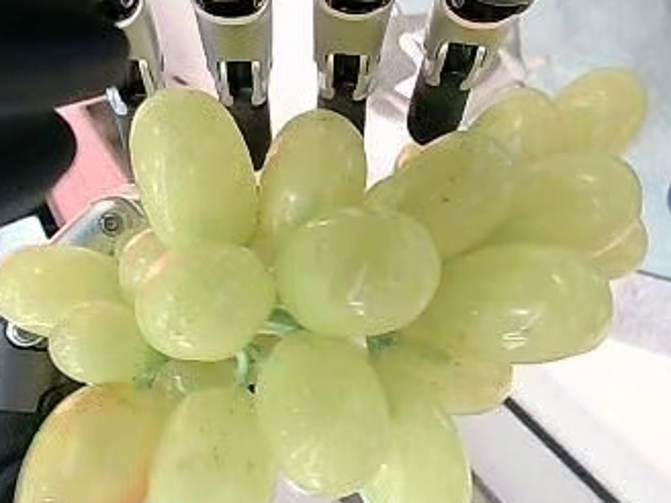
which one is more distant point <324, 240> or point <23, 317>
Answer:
Point <23, 317>
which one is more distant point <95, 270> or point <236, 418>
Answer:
Point <95, 270>
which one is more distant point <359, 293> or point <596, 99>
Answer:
Point <596, 99>
